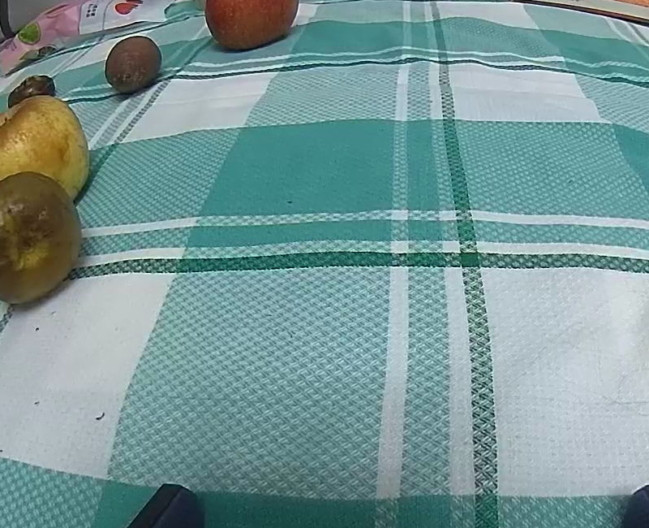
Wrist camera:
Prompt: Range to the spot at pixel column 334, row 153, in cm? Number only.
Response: 21.2

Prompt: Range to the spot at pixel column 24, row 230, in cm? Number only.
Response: 15.3

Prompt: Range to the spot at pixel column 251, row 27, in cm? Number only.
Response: 32.0

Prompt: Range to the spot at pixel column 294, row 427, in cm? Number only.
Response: 12.1

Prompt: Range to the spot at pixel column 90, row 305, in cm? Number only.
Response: 16.6

